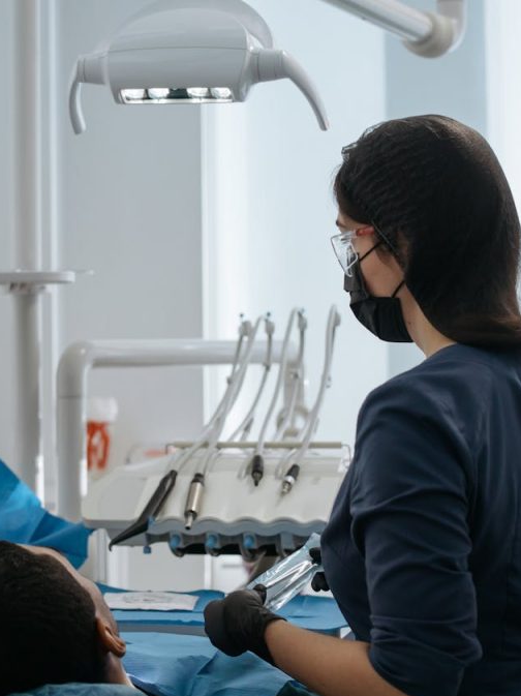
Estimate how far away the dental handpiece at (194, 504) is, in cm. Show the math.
Edge pixels: (200, 472), (188, 529)
True size ≈ 8.7 cm
Size in pixels = √((200 − 188)² + (529 − 472)²) = 58 px
Focal length ≈ 1260 px
Distance = focal length × true size / size in pixels = 1260 × 8.7 / 58 = 189.0 cm
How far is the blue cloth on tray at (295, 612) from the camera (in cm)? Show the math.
Edge pixels: (112, 610), (343, 616)
True size ≈ 33.4 cm
Size in pixels = √((343 − 112)² + (616 − 610)²) = 231 px
Distance = focal length × true size / size in pixels = 1260 × 33.4 / 231 = 182.2 cm
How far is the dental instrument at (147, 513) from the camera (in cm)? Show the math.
Edge pixels: (175, 471), (111, 548)
True size ≈ 14.9 cm
Size in pixels = √((175 − 111)² + (548 − 471)²) = 100 px
Distance = focal length × true size / size in pixels = 1260 × 14.9 / 100 = 187.7 cm
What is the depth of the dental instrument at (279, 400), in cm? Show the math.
Edge pixels: (303, 311), (255, 488)
True size ≈ 31.5 cm
Size in pixels = √((303 − 255)² + (488 − 311)²) = 183 px
Distance = focal length × true size / size in pixels = 1260 × 31.5 / 183 = 216.9 cm
